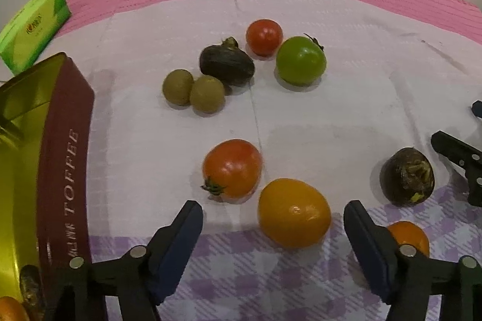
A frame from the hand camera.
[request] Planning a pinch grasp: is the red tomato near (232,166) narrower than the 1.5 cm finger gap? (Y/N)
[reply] N
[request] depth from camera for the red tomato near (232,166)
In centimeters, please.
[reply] 11.8 cm
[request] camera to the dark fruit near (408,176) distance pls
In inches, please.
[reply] 5.2 in
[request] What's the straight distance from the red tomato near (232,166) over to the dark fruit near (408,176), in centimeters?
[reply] 10.8 cm
